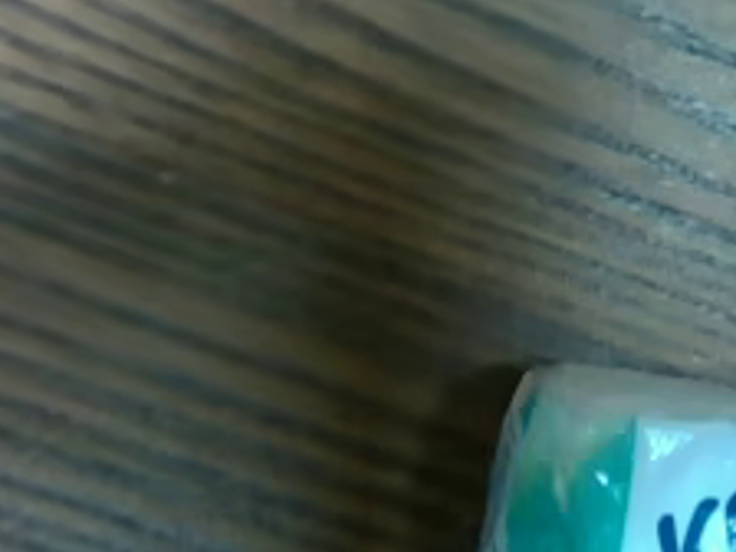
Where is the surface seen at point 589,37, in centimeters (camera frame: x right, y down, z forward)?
(2.1, -2.2, 10.0)

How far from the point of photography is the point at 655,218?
0.331 feet

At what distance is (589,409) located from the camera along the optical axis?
83mm

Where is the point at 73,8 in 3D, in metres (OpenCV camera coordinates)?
(-0.025, -0.024, 0.104)

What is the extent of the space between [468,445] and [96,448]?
35 mm

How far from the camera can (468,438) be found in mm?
104

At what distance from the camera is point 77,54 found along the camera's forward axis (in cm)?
10.4

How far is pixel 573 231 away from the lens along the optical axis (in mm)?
102

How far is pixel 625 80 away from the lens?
0.329 feet

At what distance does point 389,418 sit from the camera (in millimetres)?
104

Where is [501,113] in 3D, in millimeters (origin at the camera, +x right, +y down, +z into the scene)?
(13, -15, 101)

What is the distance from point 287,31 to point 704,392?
0.165 ft

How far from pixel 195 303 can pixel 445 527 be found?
3.2 centimetres

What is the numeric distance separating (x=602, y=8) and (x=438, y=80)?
1.7 cm

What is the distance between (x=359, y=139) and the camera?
10.3 cm

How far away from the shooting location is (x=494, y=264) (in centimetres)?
10.2

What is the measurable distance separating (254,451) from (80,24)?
0.042 meters
